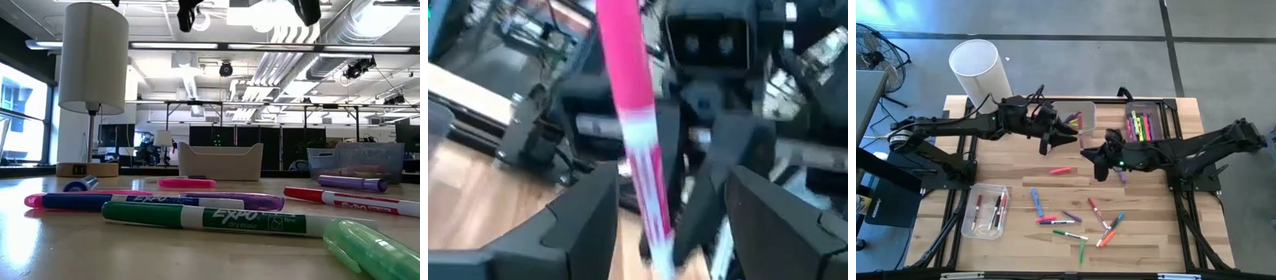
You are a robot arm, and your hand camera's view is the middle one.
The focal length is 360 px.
My fingers reach the pink marker at pixel [627, 84] once I move 1.6 centimetres to the left, 2.8 centimetres up and 1.3 centimetres forward.
